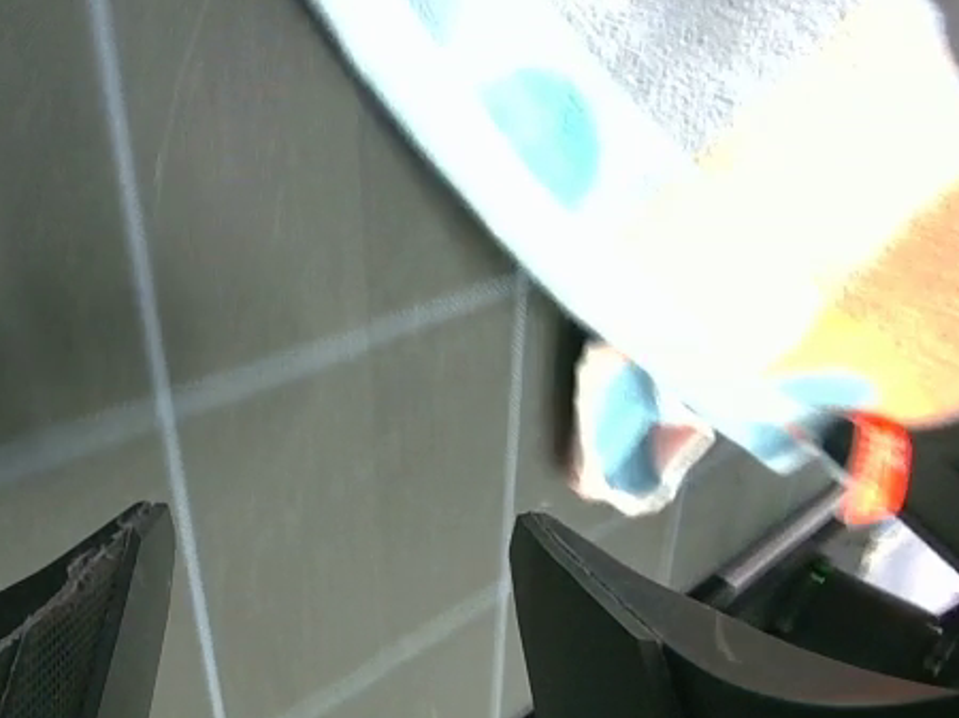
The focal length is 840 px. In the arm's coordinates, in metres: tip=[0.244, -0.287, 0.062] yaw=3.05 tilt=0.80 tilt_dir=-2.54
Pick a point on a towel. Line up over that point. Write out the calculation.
Towel: at (710, 118)
Spot straight below the gripper: (205, 443)
Error right in the image ≈ 0.108 m
Error up in the image ≈ 0.066 m
Image right, in the arm's axes = (cos(yaw), sin(yaw)) = (cos(3.05), sin(3.05)) = (-0.996, 0.091)
Image up, in the arm's axes = (-sin(yaw), cos(yaw)) = (-0.091, -0.996)
Move = error right × image right + error up × image up = 0.108 × (-0.996, 0.091) + 0.066 × (-0.091, -0.996) = (-0.114, -0.056) m
New position = tip + move = (0.244, -0.287) + (-0.114, -0.056) = (0.130, -0.343) m
Length of the move = √((-0.114)² + (-0.056)²) = 0.127 m
Lined up to begin with (within 0.02 m)? 0.127 ≥ 0.02, so no
